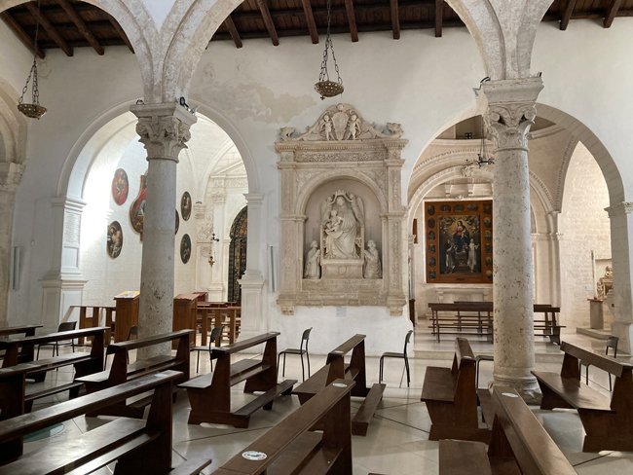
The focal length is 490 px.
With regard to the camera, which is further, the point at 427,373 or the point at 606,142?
the point at 606,142

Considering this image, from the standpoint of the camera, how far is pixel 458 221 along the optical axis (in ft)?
55.5

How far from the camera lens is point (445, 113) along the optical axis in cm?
939

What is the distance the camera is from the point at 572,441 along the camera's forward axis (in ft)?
14.5

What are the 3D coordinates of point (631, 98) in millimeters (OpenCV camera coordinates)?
(5751, -2533, 9023)

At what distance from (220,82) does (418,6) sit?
162 inches

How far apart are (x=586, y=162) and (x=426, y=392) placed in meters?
10.9

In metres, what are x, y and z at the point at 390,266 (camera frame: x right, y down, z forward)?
(1.38, 0.54, 9.30)

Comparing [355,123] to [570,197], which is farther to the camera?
[570,197]

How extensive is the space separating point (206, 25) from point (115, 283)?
330 inches

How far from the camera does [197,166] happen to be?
16.9m

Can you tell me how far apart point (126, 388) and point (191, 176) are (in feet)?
46.4

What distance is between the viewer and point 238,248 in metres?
17.2

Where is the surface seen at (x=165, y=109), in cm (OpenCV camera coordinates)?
(-200, -169, 653)

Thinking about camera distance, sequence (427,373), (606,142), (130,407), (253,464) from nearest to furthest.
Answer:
(253,464) → (130,407) → (427,373) → (606,142)

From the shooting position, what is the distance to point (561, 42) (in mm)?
9172

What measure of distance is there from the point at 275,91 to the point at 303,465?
8223 mm

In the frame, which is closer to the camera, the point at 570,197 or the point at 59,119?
the point at 59,119

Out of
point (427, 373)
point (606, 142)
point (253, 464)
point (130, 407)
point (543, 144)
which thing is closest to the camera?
point (253, 464)

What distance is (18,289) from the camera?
33.9 feet

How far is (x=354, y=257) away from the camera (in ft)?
31.6

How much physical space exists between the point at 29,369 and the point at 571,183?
13021 mm

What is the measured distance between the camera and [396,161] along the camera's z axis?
9297mm
